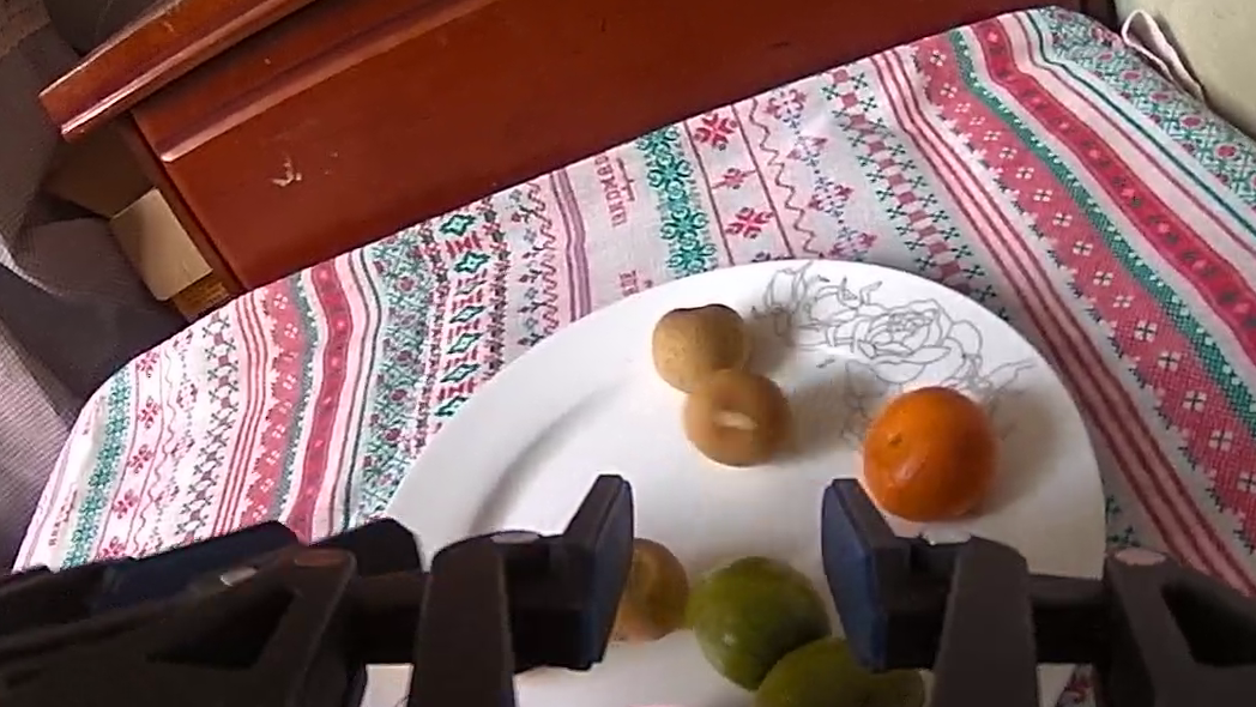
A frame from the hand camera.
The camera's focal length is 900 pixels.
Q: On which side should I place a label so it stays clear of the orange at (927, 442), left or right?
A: left
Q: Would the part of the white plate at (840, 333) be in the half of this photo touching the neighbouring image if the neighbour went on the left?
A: no
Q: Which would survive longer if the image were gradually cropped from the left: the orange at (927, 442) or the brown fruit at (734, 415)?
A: the orange
